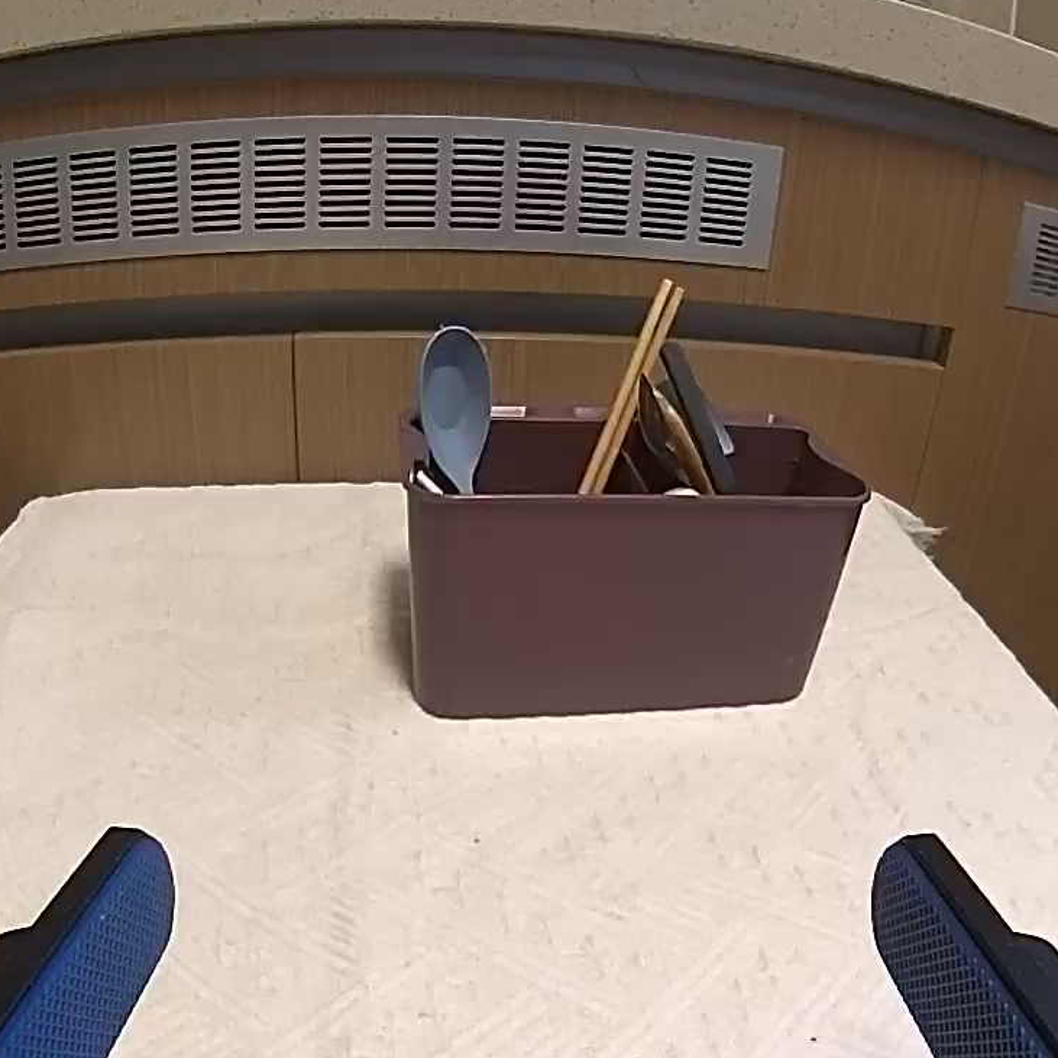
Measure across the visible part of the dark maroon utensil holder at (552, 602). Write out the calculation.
True size ≈ 17.8 cm
Edges: (409, 567), (846, 554)
Size in the image = sqrt((846 - 409)^2 + (567 - 554)^2) = 437 px
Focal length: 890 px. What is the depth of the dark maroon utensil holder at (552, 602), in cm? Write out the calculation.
Depth = focal length * true size / size in the image = 890 * 17.8 / 437 = 36.3 cm
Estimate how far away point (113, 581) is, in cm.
43.4
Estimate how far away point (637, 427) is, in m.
0.389
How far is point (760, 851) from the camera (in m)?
0.313
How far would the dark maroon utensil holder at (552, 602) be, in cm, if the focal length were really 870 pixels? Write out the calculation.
Depth = focal length * true size / size in the image = 870 * 17.8 / 437 = 35.4 cm
